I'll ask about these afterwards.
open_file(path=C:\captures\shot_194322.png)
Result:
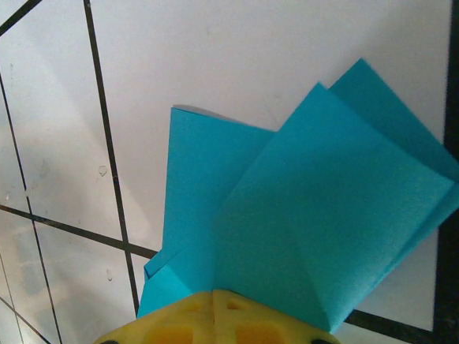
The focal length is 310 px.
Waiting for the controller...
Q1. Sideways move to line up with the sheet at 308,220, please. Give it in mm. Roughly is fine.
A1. Right 19 mm.

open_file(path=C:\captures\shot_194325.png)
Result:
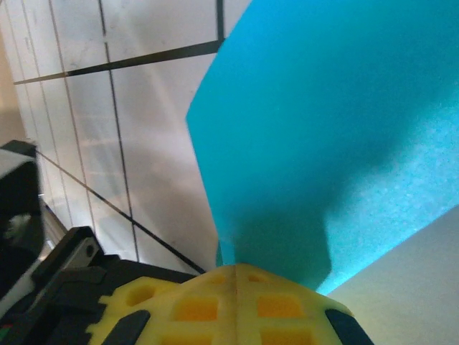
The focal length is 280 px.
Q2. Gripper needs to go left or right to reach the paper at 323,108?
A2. Right.

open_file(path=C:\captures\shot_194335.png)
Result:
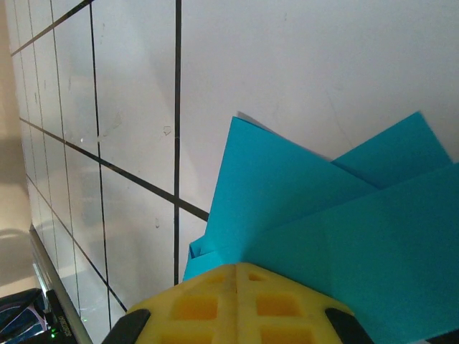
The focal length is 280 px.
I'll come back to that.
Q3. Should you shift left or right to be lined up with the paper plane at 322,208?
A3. Right.

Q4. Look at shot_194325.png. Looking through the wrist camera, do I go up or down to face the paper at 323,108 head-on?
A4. Up.

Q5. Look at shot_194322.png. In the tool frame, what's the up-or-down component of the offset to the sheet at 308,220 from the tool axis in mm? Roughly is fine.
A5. Up 39 mm.

